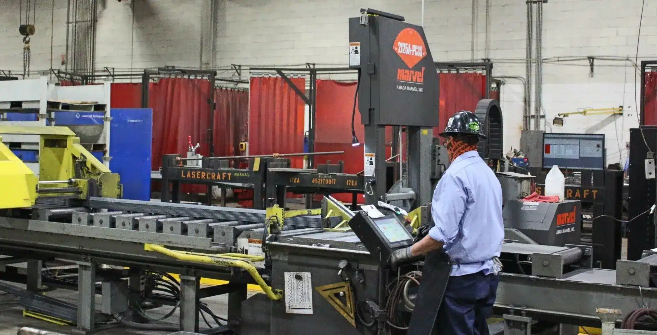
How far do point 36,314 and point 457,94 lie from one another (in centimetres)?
714

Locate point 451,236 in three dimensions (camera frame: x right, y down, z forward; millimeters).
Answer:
(535, 301, 3117)

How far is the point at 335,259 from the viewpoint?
12.4 feet

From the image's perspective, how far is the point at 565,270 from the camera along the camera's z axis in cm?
397

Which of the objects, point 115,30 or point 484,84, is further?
point 115,30

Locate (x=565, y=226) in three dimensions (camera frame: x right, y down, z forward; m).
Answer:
(1.59, 0.40, 4.83)

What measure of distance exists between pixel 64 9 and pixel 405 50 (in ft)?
43.6

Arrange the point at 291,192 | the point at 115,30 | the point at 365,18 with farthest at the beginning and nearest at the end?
the point at 115,30, the point at 291,192, the point at 365,18

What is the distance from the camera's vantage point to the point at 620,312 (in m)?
3.29

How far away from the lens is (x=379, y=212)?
3.72 m

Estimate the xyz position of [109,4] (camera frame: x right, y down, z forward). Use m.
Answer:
(-4.77, -3.55, 15.62)

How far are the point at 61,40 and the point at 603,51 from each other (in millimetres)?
11579

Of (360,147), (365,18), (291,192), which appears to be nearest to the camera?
(365,18)

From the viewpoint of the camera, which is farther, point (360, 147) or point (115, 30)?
point (115, 30)

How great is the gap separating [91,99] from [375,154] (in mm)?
3945

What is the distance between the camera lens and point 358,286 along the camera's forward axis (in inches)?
147

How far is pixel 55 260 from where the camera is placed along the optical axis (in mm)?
6043

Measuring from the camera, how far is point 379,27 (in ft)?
15.6

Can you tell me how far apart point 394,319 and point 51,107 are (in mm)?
4659

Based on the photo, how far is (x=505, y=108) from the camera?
465 inches

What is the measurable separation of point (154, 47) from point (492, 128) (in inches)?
445

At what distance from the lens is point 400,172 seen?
5.21 metres

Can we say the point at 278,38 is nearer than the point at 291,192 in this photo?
No
